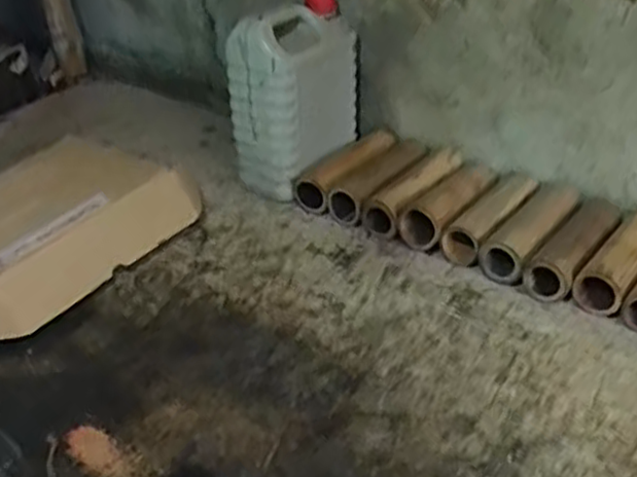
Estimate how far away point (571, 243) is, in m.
0.844
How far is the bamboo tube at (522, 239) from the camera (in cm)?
89.9
